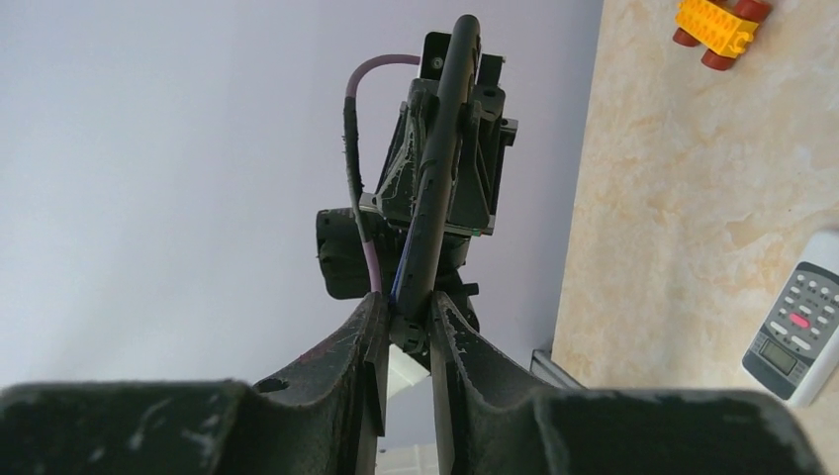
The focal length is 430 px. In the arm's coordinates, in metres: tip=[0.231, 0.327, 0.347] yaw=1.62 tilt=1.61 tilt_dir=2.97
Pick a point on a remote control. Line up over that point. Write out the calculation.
Remote control: pixel (797, 322)
Going straight down, the gripper lands: right of the picture
Gap right in the picture: about -0.074 m
Gap up in the picture: about 0.110 m
Picture right, in the arm's axes = (cos(yaw), sin(yaw)) = (cos(1.62), sin(1.62)) = (-0.049, 0.999)
Picture up, in the arm's axes = (-sin(yaw), cos(yaw)) = (-0.999, -0.049)
Move = gap right * picture right + gap up * picture up = -0.074 * (-0.049, 0.999) + 0.110 * (-0.999, -0.049) = (-0.106, -0.079) m
New position = tip + move = (0.231, 0.327) + (-0.106, -0.079) = (0.125, 0.248) m
Length of the move = sqrt((-0.106)^2 + (-0.079)^2) = 0.132 m
Lined up to begin with (within 0.02 m)? 0.132 >= 0.02, so no
